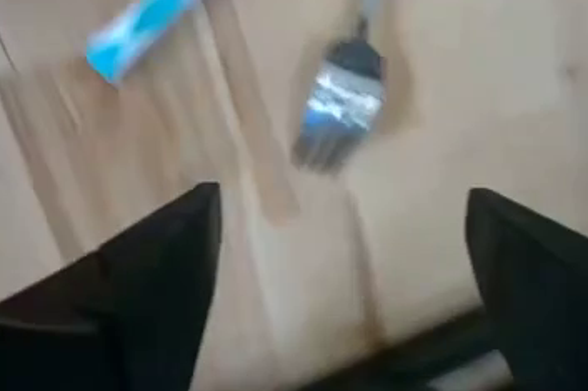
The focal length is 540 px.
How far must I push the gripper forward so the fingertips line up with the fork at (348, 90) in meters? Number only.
0.153
